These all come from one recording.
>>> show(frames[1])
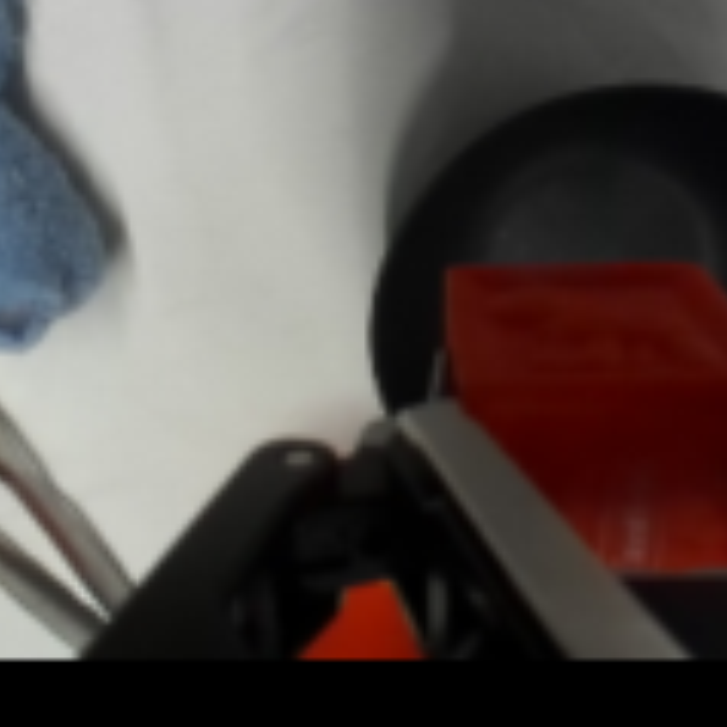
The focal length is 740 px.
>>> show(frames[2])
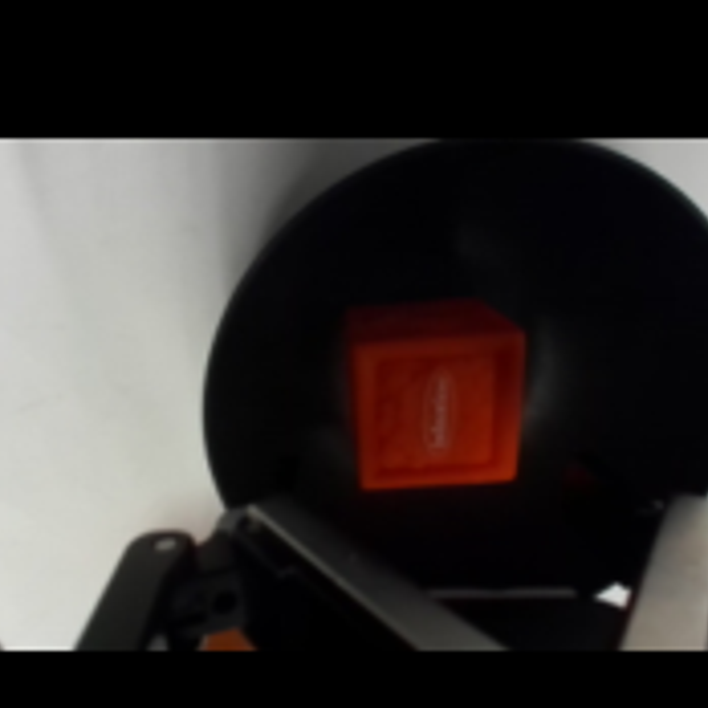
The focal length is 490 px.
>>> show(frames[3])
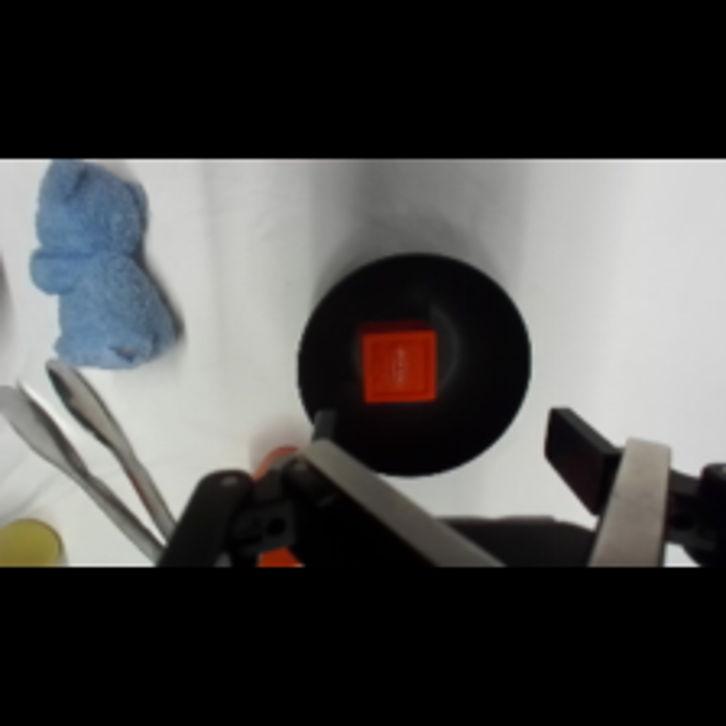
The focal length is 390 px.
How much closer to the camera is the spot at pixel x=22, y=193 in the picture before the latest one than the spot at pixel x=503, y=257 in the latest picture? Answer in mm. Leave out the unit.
148
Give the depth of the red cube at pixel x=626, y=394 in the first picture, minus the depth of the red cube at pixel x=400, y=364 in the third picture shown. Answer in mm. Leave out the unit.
-195
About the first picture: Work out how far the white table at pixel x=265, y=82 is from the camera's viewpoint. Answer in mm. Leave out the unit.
271
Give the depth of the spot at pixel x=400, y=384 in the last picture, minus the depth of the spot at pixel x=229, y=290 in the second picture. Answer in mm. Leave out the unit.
109
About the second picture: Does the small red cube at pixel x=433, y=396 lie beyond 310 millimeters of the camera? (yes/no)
no
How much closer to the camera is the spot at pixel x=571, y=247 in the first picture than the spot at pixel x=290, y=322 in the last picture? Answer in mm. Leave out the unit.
52
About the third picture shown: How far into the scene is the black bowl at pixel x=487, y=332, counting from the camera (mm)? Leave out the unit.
319
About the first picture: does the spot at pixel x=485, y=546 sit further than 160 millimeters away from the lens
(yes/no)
no
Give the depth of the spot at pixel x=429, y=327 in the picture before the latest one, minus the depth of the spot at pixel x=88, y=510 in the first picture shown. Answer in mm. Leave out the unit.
-203
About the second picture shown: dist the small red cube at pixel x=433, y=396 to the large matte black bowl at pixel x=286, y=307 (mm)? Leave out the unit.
60
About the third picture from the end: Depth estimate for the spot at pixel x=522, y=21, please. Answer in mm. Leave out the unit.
251
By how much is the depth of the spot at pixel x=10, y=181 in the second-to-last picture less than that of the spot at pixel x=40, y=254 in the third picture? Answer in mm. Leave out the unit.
93
